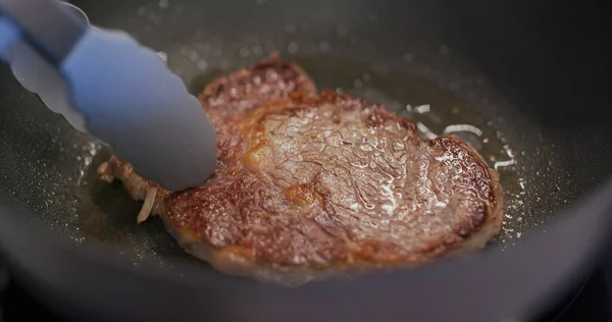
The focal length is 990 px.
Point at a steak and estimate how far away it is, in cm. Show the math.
Pixel: (319, 183)
Opposite edges: (102, 165), (500, 202)
Span in pixels = √((500 − 102)² + (202 − 165)²) = 400 px
Actual span ≈ 20.0 cm
Depth = focal length × actual span ÷ span in pixels = 990 × 20.0 ÷ 400 = 49.5 cm
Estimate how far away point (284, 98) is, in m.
0.57
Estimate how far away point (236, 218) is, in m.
0.48
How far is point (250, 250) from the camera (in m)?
0.46
